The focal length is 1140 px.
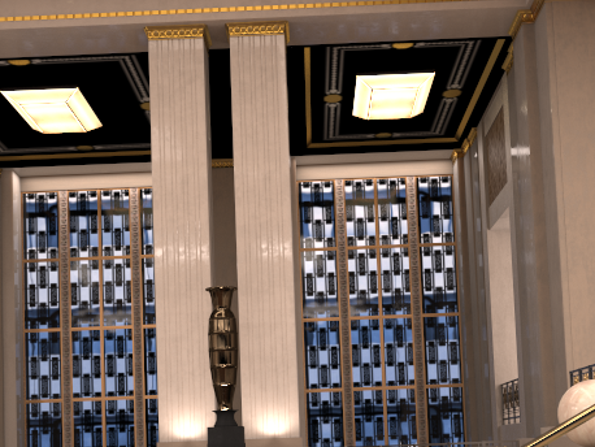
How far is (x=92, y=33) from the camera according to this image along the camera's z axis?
591 inches

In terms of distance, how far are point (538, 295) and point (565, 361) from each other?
1111 millimetres

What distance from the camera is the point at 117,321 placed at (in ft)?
70.8

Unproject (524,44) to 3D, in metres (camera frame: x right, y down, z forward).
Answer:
(2.86, -2.23, 14.79)

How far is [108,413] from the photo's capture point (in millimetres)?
21239

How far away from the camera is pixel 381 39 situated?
15664mm

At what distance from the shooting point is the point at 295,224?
838 inches

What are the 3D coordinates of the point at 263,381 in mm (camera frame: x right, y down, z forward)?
(-425, 1948, 14007)

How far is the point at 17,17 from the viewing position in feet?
48.5

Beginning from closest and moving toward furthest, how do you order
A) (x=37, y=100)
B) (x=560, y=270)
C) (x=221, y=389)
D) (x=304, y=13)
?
(x=221, y=389) → (x=560, y=270) → (x=304, y=13) → (x=37, y=100)

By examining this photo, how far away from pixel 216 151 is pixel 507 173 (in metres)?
5.93

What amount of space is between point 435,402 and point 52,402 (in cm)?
720

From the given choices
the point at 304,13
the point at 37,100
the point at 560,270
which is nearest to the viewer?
the point at 560,270

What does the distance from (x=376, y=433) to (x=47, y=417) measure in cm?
618

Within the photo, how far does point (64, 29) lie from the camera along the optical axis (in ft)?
48.7

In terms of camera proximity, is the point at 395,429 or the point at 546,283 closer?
the point at 546,283

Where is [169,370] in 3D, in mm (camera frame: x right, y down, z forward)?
(-1585, 1825, 14052)

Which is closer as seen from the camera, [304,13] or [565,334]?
[565,334]

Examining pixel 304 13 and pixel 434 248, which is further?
pixel 434 248

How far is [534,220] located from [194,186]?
4.27 metres

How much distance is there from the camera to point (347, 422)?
21.1 metres

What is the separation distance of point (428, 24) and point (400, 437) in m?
8.80

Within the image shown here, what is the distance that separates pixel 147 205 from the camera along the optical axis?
22.0 meters
